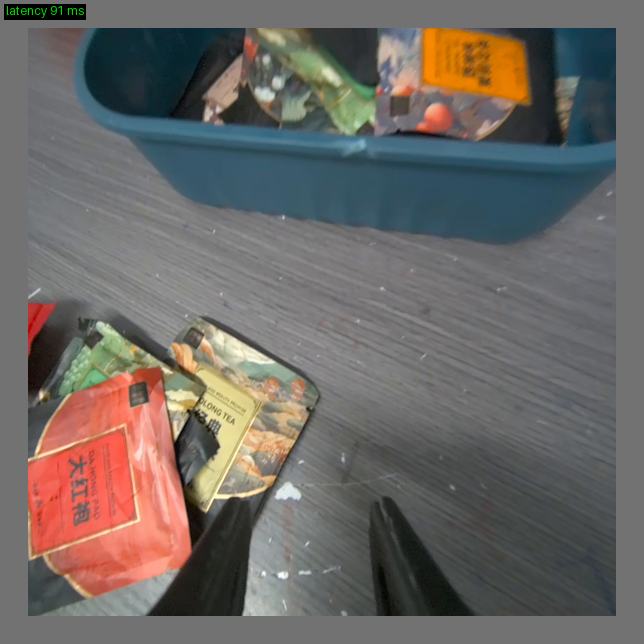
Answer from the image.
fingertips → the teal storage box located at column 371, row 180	11 cm
